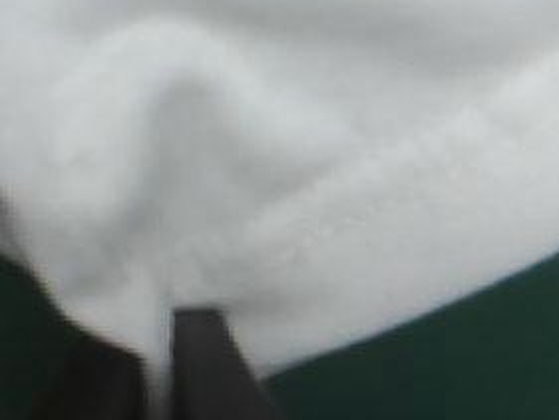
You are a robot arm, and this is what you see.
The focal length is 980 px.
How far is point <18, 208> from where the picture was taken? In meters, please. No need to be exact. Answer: Roughly 0.12 metres.
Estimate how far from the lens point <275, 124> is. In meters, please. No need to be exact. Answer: Somewhere near 0.12 metres.
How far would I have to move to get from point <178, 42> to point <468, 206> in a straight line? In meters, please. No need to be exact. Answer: I'd say 0.04 metres.
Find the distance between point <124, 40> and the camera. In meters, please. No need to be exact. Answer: About 0.12 metres.
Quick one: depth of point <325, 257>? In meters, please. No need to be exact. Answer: It's about 0.12 metres away.
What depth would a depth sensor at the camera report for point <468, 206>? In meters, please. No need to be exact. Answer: 0.12 metres or so.
